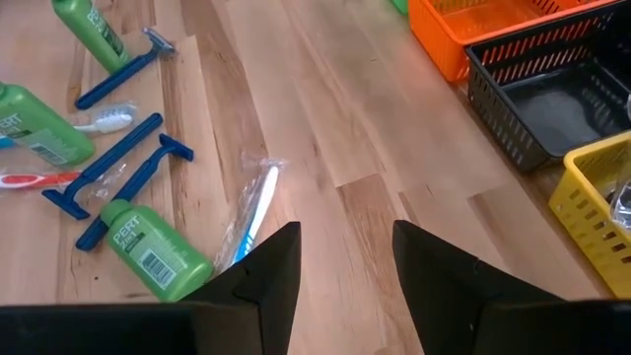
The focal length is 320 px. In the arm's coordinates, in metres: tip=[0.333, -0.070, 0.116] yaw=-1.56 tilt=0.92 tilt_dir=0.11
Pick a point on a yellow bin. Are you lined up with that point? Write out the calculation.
Yellow bin: pixel (593, 162)
Spot straight below the gripper: (361, 301)
Offset right in the picture ≈ 0.154 m
Offset up in the picture ≈ 0.073 m
Picture right, in the arm's axes = (cos(yaw), sin(yaw)) = (cos(-1.56), sin(-1.56)) = (0.011, -1.000)
Picture up, in the arm's axes = (-sin(yaw), cos(yaw)) = (1.000, 0.011)
Move = offset right × picture right + offset up × picture up = 0.154 × (0.011, -1.000) + 0.073 × (1.000, 0.011) = (0.075, -0.153) m
Goal = tip + move = (0.333, -0.070) + (0.075, -0.153) = (0.408, -0.223) m
Length of the move = √(0.075² + (-0.153)²) = 0.170 m
Lined up (within 0.02 m)? 0.170 ≥ 0.02, so no
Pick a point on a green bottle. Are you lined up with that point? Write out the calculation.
Green bottle: pixel (172, 266)
Spot straight below the gripper: (361, 301)
Offset right in the picture ≈ -0.126 m
Offset up in the picture ≈ 0.019 m
Picture right, in the arm's axes = (cos(yaw), sin(yaw)) = (cos(-1.56), sin(-1.56)) = (0.011, -1.000)
Picture up, in the arm's axes = (-sin(yaw), cos(yaw)) = (1.000, 0.011)
Move = offset right × picture right + offset up × picture up = -0.126 × (0.011, -1.000) + 0.019 × (1.000, 0.011) = (0.018, 0.126) m
Goal = tip + move = (0.333, -0.070) + (0.018, 0.126) = (0.351, 0.056) m
Length of the move = √(0.018² + 0.126²) = 0.127 m
Lined up (within 0.02 m)? 0.127 ≥ 0.02, so no
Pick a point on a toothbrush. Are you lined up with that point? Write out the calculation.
Toothbrush: pixel (268, 188)
Spot straight below the gripper: (361, 301)
Offset right in the picture ≈ -0.068 m
Offset up in the picture ≈ 0.085 m
Picture right, in the arm's axes = (cos(yaw), sin(yaw)) = (cos(-1.56), sin(-1.56)) = (0.011, -1.000)
Picture up, in the arm's axes = (-sin(yaw), cos(yaw)) = (1.000, 0.011)
Move = offset right × picture right + offset up × picture up = -0.068 × (0.011, -1.000) + 0.085 × (1.000, 0.011) = (0.084, 0.069) m
Goal = tip + move = (0.333, -0.070) + (0.084, 0.069) = (0.417, -0.001) m
Length of the move = √(0.084² + 0.069²) = 0.109 m
Lined up (within 0.02 m)? 0.109 ≥ 0.02, so no
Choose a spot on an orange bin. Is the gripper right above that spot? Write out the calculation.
Orange bin: pixel (483, 16)
Spot straight below the gripper: (361, 301)
Offset right in the picture ≈ 0.148 m
Offset up in the picture ≈ 0.281 m
Picture right, in the arm's axes = (cos(yaw), sin(yaw)) = (cos(-1.56), sin(-1.56)) = (0.011, -1.000)
Picture up, in the arm's axes = (-sin(yaw), cos(yaw)) = (1.000, 0.011)
Move = offset right × picture right + offset up × picture up = 0.148 × (0.011, -1.000) + 0.281 × (1.000, 0.011) = (0.283, -0.145) m
Goal = tip + move = (0.333, -0.070) + (0.283, -0.145) = (0.616, -0.215) m
Length of the move = √(0.283² + (-0.145)²) = 0.318 m
Lined up (within 0.02 m)? 0.318 ≥ 0.02, so no
